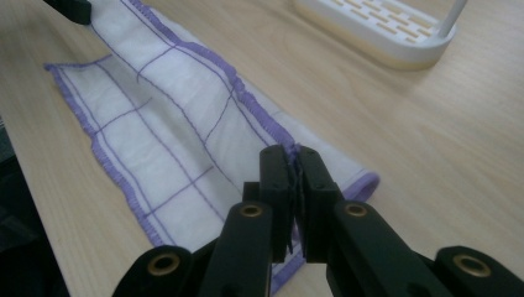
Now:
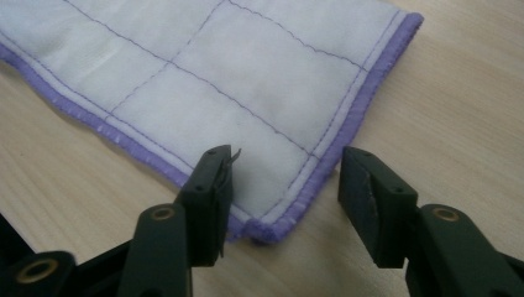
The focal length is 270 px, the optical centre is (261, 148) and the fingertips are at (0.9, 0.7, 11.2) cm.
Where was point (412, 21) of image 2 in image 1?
[368, 181]
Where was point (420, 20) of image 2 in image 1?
[376, 180]
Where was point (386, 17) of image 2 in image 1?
[356, 168]
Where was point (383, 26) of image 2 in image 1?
[354, 172]
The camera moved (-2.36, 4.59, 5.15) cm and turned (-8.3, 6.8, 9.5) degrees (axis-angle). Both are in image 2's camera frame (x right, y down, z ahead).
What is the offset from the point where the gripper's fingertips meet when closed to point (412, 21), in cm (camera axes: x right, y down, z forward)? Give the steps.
In image 1: (368, 181)
Lens distortion: small
With the camera's turn undone = (368, 181) rotated by (8.3, -6.8, -9.5) degrees = (333, 127)
Parallax in y = 127 - 21 = 106 px
Pixels from centre = 127 - 148 = -21 px
Depth = (focal length * move down - pixels from centre * move ahead) / parallax = (270 * 4.59 - (-21) * 5.15) / 106 = (1239.3 - (-108.15)) / 106 = 1347.45 / 106 = 12.7 cm
Right of the camera = (x - centre x) * depth / focal length = (412 - 261) * 12.7 / 270 = 7.1 cm
Down from the camera = (y - centre y) * depth / focal length = (21 - 148) * 12.7 / 270 = -6.0 cm
Offset = (right, down, depth) - fingertips = (7.1, -6.0, 12.7) - (0.9, 0.7, 11.2) = (6.2, -6.7, 1.5) cm
Between the fingers? no
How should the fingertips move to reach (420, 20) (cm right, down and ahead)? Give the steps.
In image 1: (376, 180)
Lens distortion: small
With the camera's turn undone = (376, 180) rotated by (8.3, -6.8, -9.5) degrees = (340, 124)
Parallax in y = 124 - 20 = 104 px
Pixels from centre = 124 - 148 = -24 px
Depth = (focal length * move down - pixels from centre * move ahead) / parallax = (270 * 4.59 - (-24) * 5.15) / 104 = (1239.3 - (-123.6)) / 104 = 1362.9 / 104 = 13.1 cm
Right of the camera = (x - centre x) * depth / focal length = (420 - 261) * 13.1 / 270 = 7.7 cm
Down from the camera = (y - centre y) * depth / focal length = (20 - 148) * 13.1 / 270 = -6.2 cm
Offset = (right, down, depth) - fingertips = (7.7, -6.2, 13.1) - (0.9, 0.7, 11.2) = (6.8, -6.9, 1.9) cm
Between the fingers? no
